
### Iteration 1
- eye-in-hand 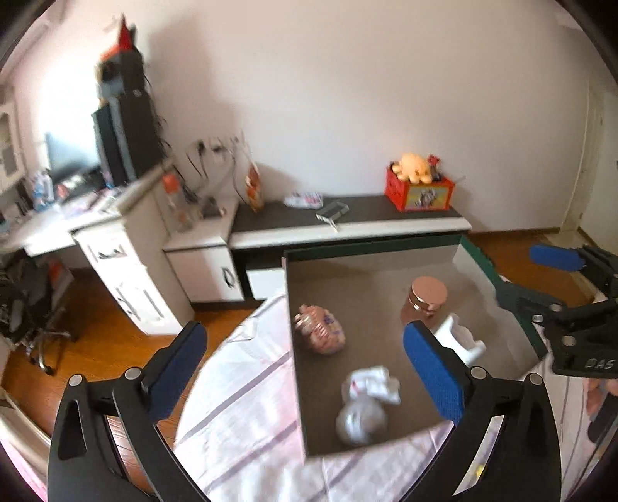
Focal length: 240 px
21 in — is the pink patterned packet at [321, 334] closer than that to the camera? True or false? True.
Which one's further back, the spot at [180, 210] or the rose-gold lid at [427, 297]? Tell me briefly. My answer is the spot at [180, 210].
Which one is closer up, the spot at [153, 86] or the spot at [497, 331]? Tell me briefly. It looks like the spot at [497, 331] is nearer.
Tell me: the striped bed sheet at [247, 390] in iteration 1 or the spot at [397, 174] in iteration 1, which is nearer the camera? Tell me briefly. The striped bed sheet at [247, 390] in iteration 1 is nearer.
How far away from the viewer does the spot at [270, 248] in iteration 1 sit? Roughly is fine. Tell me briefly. I'd estimate 38 in.

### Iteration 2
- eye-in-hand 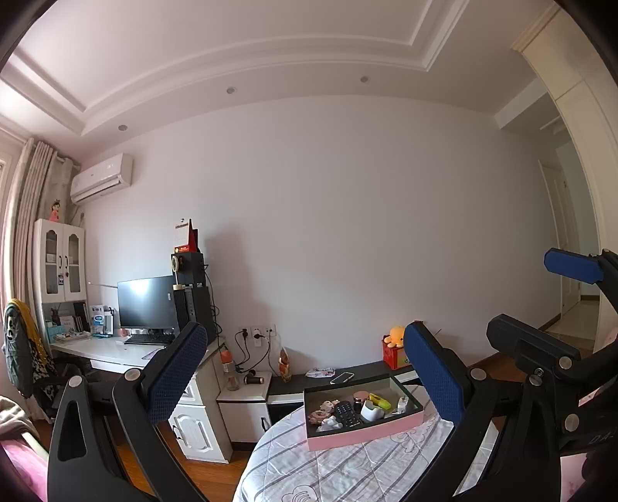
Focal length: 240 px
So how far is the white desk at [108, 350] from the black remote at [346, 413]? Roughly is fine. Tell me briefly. Around 62 in, point to point.
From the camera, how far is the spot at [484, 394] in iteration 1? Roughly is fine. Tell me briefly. Looks like 2 in.
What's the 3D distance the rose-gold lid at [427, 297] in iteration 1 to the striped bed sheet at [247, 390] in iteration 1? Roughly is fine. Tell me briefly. It comes to 8 in.
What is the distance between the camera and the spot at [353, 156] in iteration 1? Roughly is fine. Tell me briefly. Roughly 44 in.
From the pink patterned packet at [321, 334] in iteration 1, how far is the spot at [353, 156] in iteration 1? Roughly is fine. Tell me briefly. The distance is about 43 in.
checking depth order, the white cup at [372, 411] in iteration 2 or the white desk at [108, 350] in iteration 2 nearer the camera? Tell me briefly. That's the white cup.
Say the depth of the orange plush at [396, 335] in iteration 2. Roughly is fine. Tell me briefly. Somewhere near 54 in.
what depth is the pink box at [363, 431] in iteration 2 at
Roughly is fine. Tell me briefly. I'd say 16 in.
